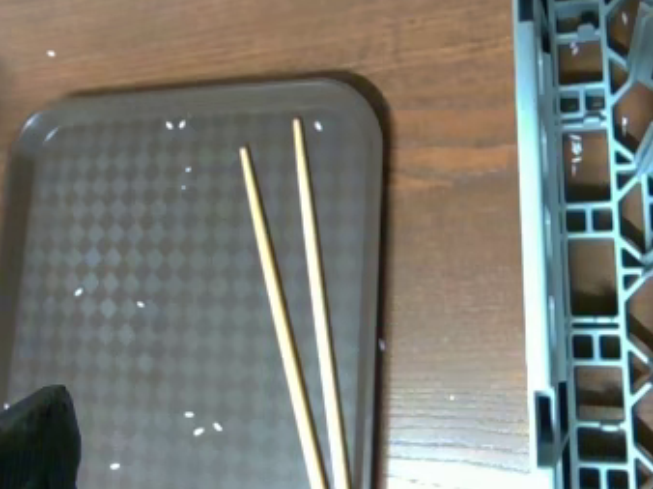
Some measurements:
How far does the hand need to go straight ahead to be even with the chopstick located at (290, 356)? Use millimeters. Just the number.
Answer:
243
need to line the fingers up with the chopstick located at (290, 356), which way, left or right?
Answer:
left
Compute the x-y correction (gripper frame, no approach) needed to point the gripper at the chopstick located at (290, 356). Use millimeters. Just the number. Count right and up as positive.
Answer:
(-55, -174)
